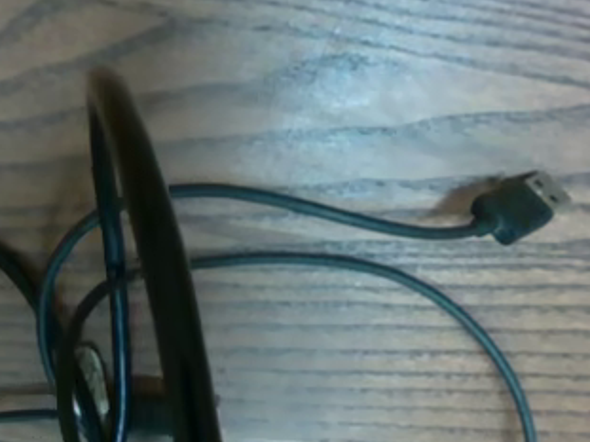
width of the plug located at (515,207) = 2.4 centimetres.
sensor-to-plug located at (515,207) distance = 17.8 centimetres.
